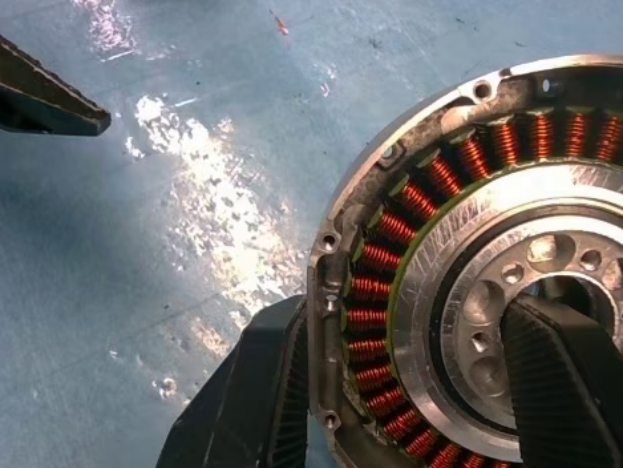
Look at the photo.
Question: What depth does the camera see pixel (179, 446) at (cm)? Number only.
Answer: 6.5

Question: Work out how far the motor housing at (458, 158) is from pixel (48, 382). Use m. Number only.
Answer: 0.111

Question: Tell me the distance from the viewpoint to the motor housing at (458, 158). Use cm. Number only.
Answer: 9.6

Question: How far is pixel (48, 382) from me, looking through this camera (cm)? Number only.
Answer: 13.2

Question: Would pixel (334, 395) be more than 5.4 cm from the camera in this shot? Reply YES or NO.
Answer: YES

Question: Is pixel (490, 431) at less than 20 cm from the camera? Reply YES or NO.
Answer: YES

